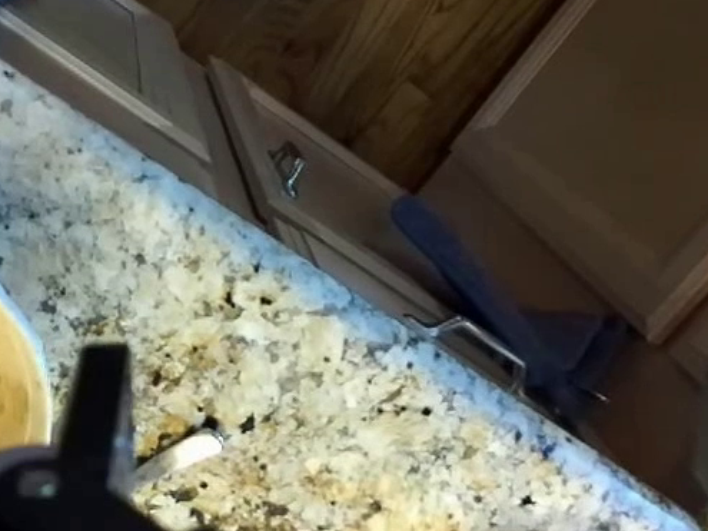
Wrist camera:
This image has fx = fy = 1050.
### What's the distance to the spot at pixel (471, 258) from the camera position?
88.3 cm

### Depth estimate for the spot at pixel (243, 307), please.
56.6 cm

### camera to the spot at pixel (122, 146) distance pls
52.6 cm

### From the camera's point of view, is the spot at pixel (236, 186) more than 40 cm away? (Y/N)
Y

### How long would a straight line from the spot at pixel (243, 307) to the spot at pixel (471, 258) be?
35.3 cm

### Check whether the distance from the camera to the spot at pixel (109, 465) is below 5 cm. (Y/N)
N

